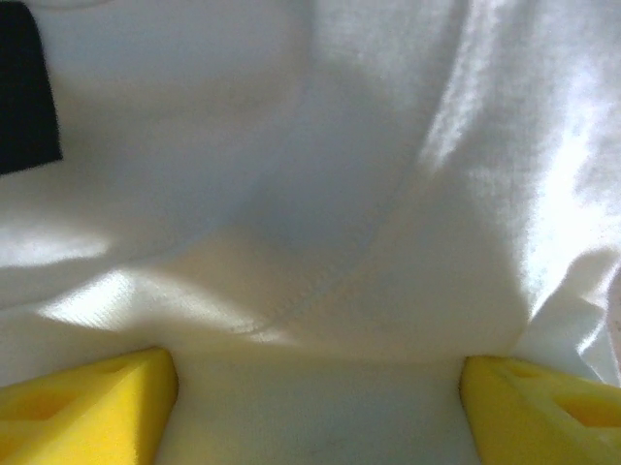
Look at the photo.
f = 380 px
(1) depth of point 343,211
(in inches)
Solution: Roughly 3.0 in.
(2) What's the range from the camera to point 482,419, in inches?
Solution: It's 3.3 in away.
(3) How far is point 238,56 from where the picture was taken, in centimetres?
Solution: Somewhere near 7.4 cm.
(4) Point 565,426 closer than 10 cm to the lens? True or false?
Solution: true
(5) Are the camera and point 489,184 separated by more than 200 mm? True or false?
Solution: false
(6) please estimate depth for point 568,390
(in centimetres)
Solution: Maybe 7.0 cm.
